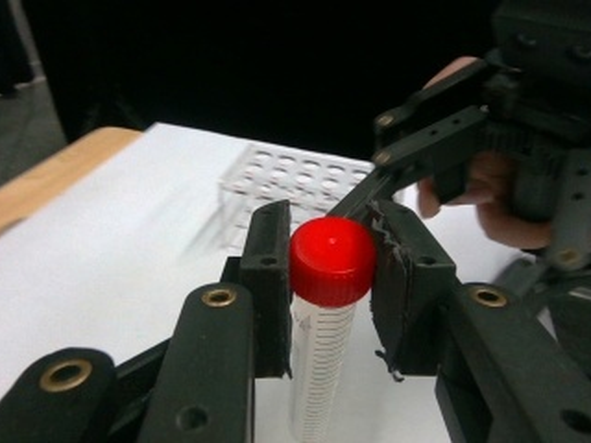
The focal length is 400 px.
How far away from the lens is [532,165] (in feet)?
0.582

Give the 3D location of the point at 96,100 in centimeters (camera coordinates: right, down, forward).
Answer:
(-68.1, -41.6, 135.8)

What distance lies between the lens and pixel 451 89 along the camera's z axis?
0.180 meters

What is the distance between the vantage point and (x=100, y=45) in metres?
1.244

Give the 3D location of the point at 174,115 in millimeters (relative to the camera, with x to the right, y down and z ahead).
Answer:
(-383, -337, 1260)

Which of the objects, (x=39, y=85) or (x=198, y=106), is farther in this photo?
(x=39, y=85)

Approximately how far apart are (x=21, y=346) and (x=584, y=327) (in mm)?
1362

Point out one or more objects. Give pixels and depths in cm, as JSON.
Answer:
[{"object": "cap", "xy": [331, 259], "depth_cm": 9.4}]

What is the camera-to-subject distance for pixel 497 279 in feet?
1.217

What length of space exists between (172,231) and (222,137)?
0.213 metres

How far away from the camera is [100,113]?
1.390 metres

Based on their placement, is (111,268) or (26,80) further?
(26,80)

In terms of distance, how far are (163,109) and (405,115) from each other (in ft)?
4.022

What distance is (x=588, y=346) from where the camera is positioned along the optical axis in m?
1.102

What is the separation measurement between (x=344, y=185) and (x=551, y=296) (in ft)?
0.786

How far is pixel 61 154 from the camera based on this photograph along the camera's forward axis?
21.24 inches

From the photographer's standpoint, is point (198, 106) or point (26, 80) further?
point (26, 80)

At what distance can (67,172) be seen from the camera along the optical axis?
504mm
